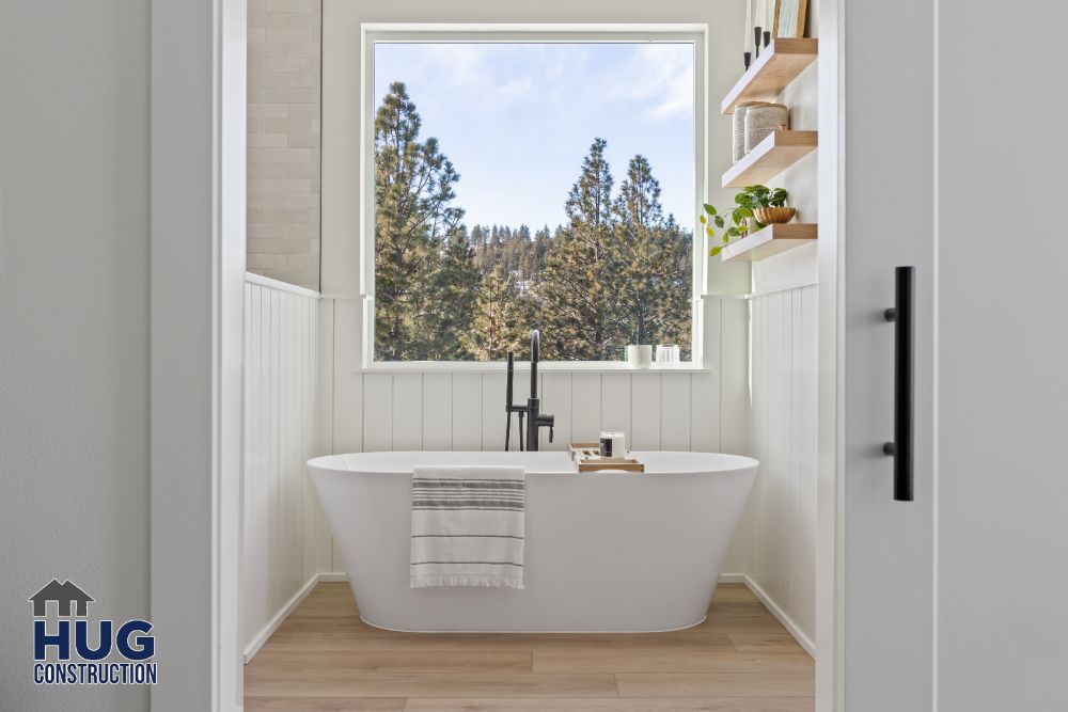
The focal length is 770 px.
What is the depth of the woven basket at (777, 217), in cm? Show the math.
Opposite edges: (753, 215), (796, 212)
True size ~ 16.6 cm
Size in the image = sqrt((796 - 753)**2 + (215 - 212)**2) = 43 px
Distance = focal length * true size / size in the image = 770 * 16.6 / 43 = 297.3 cm
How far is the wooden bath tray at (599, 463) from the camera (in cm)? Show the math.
Opposite edges: (572, 462), (641, 462)
True size ~ 28.4 cm
Size in the image = 641 - 572 = 69 px
Distance = focal length * true size / size in the image = 770 * 28.4 / 69 = 316.9 cm
